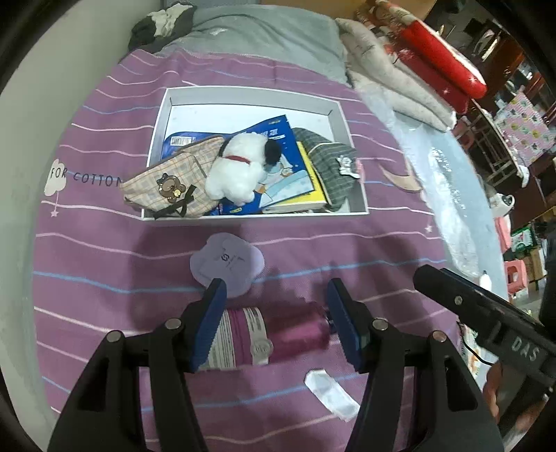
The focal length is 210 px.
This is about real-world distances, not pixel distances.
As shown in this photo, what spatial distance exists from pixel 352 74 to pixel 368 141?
0.469 metres

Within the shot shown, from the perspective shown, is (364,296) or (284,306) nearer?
(284,306)

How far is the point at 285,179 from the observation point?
0.687 ft

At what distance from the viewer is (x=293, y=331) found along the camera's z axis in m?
0.164

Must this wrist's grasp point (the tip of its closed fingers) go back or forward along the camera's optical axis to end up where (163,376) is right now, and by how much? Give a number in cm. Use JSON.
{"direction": "back", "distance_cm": 8.3}

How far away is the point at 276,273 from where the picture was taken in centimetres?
22.1

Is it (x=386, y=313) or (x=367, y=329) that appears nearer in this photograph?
(x=367, y=329)

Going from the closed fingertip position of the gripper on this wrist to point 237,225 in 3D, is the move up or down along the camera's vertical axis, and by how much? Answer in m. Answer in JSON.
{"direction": "up", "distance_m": 0.038}

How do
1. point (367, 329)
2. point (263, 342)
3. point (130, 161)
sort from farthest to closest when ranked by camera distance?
point (130, 161)
point (263, 342)
point (367, 329)

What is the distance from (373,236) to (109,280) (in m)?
0.316

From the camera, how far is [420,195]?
30.0cm

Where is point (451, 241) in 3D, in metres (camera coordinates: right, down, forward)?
(0.439, 0.030, 0.397)

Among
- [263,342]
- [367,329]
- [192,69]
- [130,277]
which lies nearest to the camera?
[367,329]

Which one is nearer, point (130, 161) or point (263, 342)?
point (263, 342)

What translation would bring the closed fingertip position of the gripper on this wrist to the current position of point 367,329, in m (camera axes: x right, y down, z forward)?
(0.037, 0.005, -0.058)

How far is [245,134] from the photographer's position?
0.198m

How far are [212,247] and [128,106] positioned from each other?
0.263 metres

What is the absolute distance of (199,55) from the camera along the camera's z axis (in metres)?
0.312

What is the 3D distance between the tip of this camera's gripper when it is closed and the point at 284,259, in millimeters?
99

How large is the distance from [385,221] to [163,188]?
28.0cm

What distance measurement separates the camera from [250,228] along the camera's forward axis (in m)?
0.232

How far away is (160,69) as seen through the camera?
262 millimetres

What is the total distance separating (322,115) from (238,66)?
7.73 inches

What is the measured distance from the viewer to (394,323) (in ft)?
0.721

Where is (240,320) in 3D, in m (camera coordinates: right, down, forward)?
(-0.027, 0.072, 0.156)

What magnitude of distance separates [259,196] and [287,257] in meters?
0.072

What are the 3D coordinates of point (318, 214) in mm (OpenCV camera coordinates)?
(48, -16, 235)
